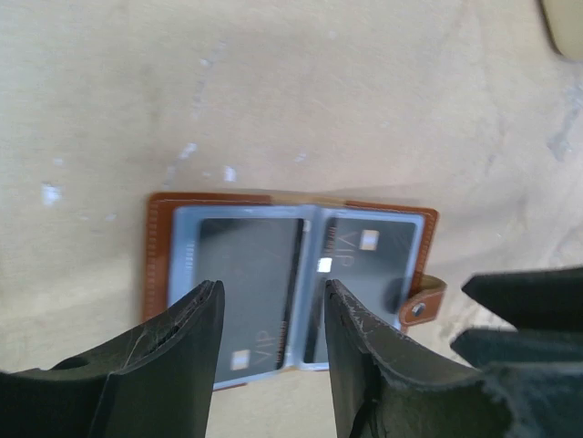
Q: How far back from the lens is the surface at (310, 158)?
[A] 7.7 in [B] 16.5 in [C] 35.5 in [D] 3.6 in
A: [A]
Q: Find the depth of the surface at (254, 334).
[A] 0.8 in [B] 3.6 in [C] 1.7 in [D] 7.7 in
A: [D]
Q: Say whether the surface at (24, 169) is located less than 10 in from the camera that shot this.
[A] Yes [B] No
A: [A]
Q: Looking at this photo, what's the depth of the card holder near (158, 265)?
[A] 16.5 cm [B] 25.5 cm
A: [A]
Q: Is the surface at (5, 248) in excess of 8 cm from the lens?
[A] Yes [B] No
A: [A]
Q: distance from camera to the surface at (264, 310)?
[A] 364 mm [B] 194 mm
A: [B]
